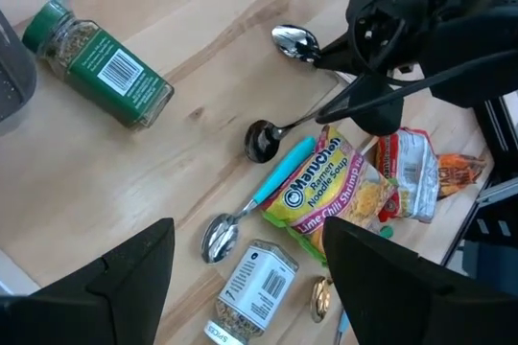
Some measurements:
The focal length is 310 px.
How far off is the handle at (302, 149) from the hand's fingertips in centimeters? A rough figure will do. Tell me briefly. Around 27 cm to the handle at (302, 149).
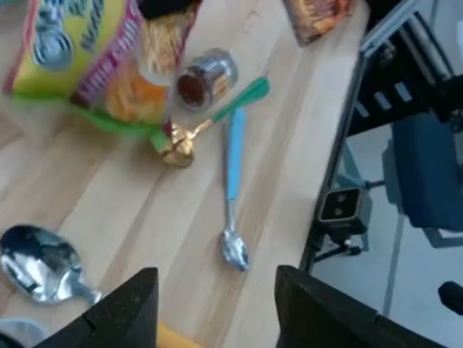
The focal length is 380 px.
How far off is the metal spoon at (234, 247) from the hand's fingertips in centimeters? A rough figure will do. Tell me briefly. Around 22 cm to the metal spoon at (234, 247).
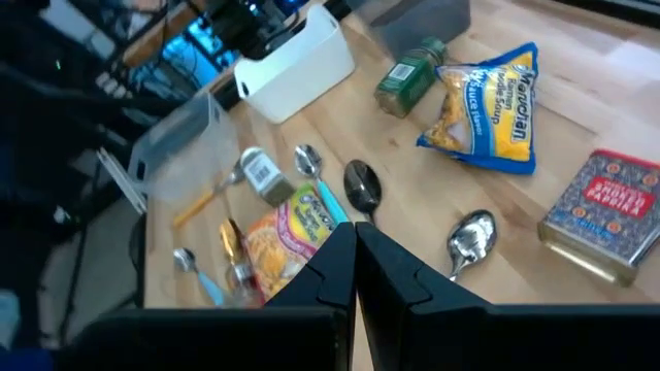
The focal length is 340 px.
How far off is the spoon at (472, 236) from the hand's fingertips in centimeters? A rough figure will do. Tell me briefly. Around 24 cm to the spoon at (472, 236).
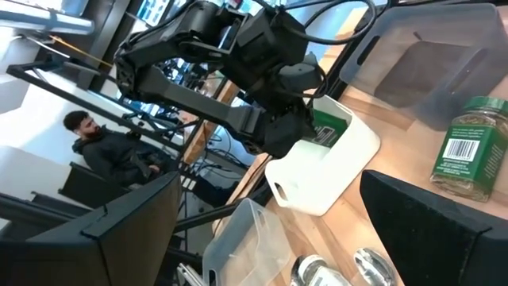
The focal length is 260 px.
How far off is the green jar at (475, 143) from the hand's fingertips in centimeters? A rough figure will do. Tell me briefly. Around 27 cm to the green jar at (475, 143).
